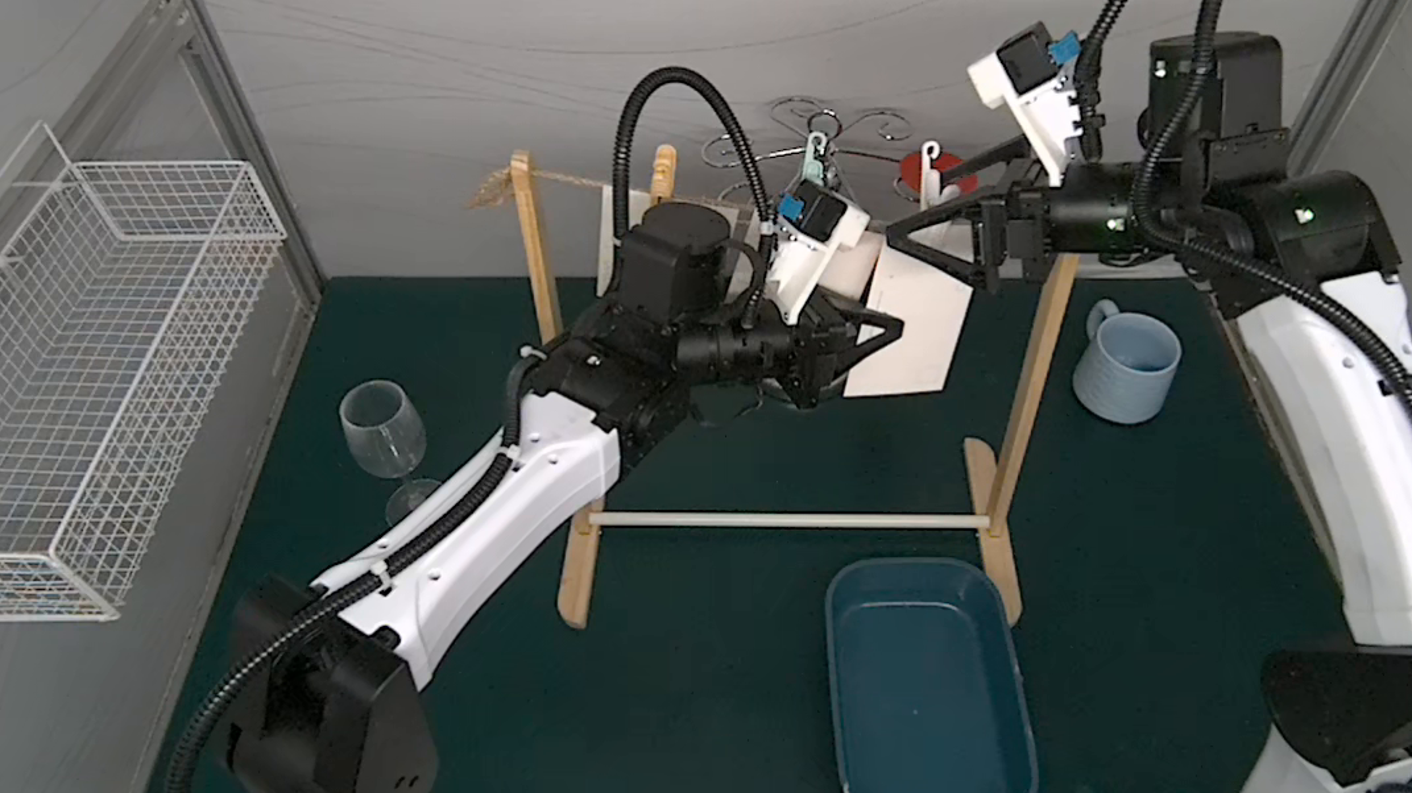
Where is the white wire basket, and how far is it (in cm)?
(36, 445), 69.0 cm
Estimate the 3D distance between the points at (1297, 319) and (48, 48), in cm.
94.4
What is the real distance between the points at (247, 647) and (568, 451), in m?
0.184
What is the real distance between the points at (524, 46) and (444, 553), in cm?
67.9
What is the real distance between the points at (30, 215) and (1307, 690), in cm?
91.1
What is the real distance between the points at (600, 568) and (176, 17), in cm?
68.1
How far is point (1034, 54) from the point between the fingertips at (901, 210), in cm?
14.0
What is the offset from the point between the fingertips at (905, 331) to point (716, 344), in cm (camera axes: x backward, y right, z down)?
7.4, -14.0, 1.2
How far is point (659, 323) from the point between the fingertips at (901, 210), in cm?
19.4
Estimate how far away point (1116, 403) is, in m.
1.089
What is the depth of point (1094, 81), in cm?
58.1
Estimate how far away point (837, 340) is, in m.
0.647
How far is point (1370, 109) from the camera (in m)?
1.022
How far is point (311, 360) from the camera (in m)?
1.165
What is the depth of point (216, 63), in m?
0.991
